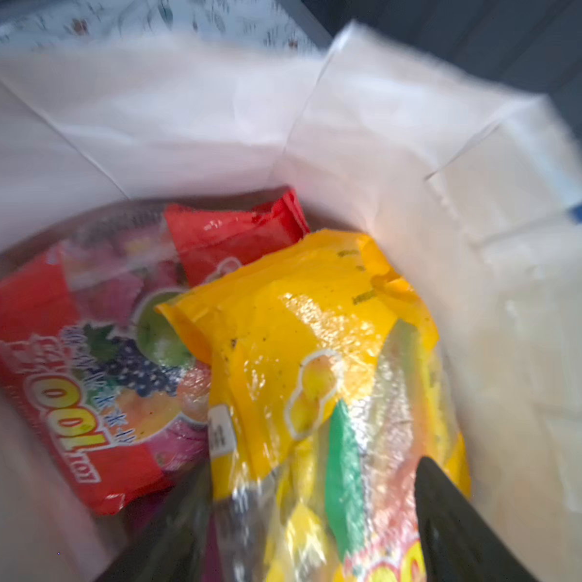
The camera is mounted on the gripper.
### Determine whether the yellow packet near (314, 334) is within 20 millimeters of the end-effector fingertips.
No

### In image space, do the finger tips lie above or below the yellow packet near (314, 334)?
Below

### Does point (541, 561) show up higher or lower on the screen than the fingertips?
Lower

